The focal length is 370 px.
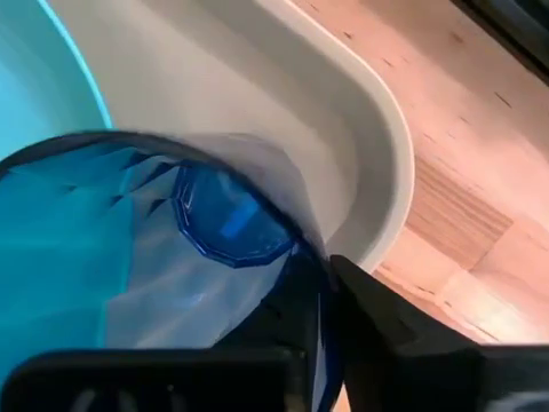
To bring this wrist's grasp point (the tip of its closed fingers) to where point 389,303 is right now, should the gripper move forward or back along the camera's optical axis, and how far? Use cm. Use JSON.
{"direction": "back", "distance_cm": 3.7}

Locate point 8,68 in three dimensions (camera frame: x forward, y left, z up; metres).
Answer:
(0.171, 0.120, 0.062)

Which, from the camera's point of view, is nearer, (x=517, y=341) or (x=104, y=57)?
(x=104, y=57)

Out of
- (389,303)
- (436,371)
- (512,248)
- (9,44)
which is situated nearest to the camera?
(436,371)

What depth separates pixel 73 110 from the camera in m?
0.18

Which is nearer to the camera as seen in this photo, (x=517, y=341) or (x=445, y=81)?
(x=445, y=81)

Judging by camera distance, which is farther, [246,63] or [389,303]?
[246,63]

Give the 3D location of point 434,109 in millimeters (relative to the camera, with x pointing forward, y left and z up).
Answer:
(180, -79, 48)

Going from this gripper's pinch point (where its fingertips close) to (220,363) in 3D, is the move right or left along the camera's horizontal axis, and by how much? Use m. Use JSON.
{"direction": "left", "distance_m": 0.020}

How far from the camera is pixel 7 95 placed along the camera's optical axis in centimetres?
17.5

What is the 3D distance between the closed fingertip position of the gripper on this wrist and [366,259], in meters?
0.09

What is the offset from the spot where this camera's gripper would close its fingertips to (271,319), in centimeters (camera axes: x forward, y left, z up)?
(-4.2, 1.6, -0.2)

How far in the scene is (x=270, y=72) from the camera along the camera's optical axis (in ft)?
0.57

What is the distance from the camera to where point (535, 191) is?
0.19 meters

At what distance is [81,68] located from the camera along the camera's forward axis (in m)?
0.16

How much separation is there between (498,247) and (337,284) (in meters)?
0.15

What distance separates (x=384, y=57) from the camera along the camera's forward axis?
0.17 metres

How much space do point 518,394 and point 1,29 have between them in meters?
0.22

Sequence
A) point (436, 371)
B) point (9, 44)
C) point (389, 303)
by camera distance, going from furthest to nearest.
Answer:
1. point (9, 44)
2. point (389, 303)
3. point (436, 371)

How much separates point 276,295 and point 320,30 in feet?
0.40

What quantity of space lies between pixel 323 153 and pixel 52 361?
0.16m

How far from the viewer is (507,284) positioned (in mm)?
201

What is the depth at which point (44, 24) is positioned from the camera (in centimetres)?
16.1

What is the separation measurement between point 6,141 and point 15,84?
2.8 cm

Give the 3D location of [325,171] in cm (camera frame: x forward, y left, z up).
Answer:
(18.7, -2.6, 1.8)

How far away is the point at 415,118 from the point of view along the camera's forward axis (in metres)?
0.18

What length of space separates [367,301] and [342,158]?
0.395 feet
